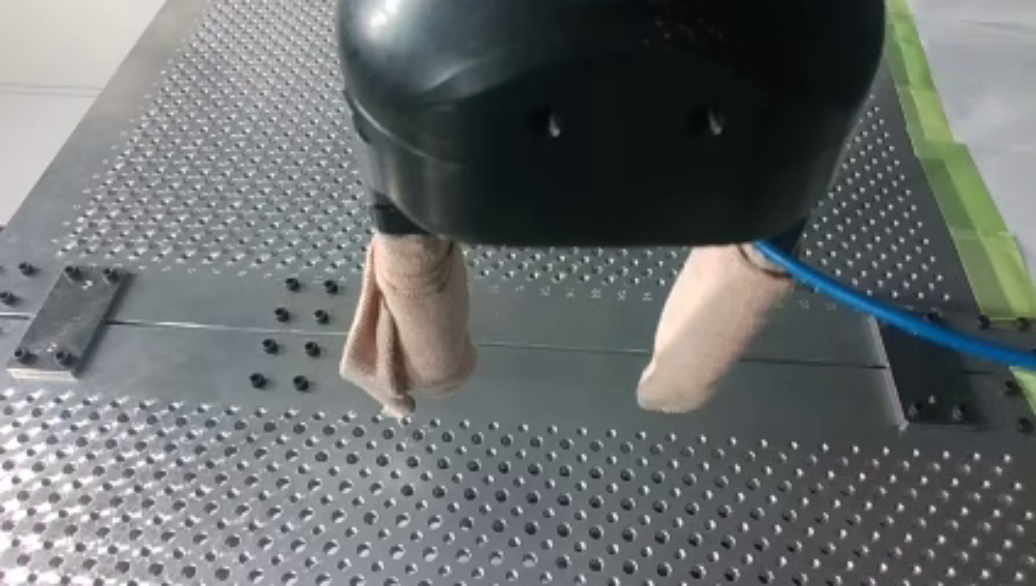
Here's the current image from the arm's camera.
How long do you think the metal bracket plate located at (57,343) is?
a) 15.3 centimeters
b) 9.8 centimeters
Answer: b
